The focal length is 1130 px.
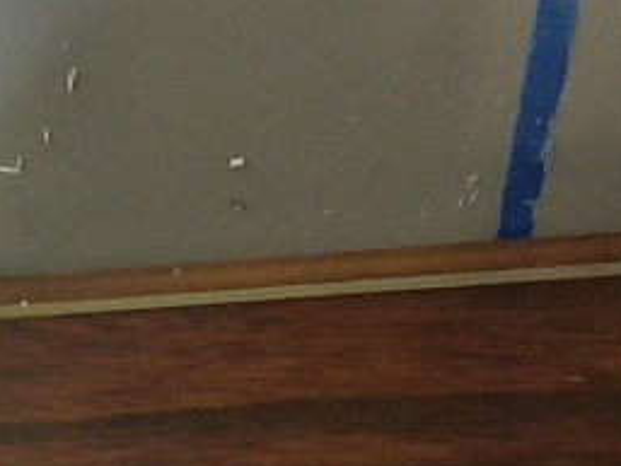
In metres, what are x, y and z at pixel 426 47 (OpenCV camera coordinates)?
(0.026, -0.042, 0.263)

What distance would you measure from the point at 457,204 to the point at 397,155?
2.3cm

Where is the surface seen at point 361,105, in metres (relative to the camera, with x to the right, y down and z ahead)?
(0.012, -0.030, 0.271)

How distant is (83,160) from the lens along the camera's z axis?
0.273 metres

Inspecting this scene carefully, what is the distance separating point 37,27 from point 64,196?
47 millimetres

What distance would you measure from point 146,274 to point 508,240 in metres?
0.094

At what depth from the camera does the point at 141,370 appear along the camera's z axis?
0.267 meters

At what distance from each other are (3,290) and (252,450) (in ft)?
0.275

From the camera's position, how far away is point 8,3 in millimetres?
245

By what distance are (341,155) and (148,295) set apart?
0.197 ft

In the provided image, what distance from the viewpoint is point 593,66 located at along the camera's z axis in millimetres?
270

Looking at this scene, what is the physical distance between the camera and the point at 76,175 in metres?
0.275

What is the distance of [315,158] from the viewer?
27.9 centimetres

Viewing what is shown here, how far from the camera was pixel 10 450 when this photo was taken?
248 mm

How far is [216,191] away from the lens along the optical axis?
0.928ft

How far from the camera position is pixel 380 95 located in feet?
0.885

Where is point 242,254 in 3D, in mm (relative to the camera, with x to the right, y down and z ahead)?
(-18, 6, 297)
